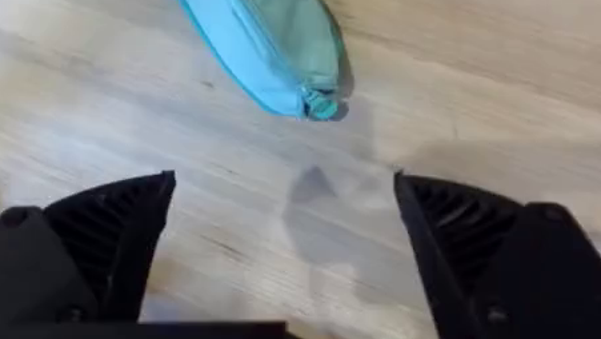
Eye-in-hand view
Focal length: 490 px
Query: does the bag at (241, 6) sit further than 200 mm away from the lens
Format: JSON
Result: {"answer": true}
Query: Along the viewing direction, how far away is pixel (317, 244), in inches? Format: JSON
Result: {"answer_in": 15.7}
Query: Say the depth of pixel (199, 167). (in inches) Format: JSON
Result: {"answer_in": 16.3}
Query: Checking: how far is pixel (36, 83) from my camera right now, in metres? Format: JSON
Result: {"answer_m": 0.440}
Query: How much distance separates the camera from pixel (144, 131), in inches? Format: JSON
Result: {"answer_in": 16.6}
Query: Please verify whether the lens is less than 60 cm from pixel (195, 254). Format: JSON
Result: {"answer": true}
